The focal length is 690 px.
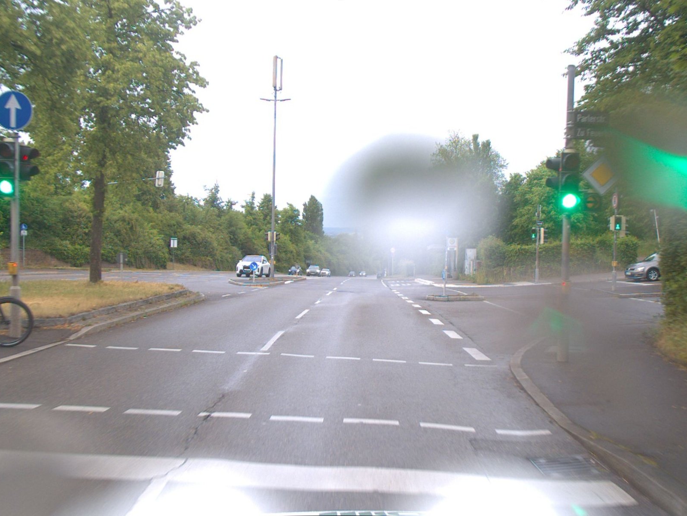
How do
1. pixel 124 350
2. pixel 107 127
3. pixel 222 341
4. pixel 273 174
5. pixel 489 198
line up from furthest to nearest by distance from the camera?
pixel 489 198
pixel 273 174
pixel 107 127
pixel 222 341
pixel 124 350

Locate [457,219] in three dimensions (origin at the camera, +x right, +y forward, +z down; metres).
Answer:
(9.26, 56.64, -2.97)

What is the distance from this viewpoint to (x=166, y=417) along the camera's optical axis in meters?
6.87

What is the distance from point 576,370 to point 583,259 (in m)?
32.8

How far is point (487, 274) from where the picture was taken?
4392 centimetres

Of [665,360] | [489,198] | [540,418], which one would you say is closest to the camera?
[540,418]

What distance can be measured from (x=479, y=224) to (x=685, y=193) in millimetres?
45251

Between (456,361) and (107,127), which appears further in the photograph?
(107,127)

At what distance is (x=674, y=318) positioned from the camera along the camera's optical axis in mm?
11841

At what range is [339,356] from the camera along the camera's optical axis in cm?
1121

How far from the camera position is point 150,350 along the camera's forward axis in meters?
11.2

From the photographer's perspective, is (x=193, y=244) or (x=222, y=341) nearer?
(x=222, y=341)

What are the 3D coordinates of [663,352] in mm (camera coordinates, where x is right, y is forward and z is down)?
(4992, 10858, 1406)

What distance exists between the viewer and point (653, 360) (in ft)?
35.3

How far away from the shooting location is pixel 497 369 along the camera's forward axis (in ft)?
34.4

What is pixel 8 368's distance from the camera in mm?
9259

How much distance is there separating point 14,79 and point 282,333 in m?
7.62

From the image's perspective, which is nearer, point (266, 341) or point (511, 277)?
point (266, 341)

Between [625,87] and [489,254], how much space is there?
29773 millimetres

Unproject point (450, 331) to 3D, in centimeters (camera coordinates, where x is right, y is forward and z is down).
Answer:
(250, 1626, 163)

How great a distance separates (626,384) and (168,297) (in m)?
13.4

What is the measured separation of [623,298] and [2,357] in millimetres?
23099

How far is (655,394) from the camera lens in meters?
8.06
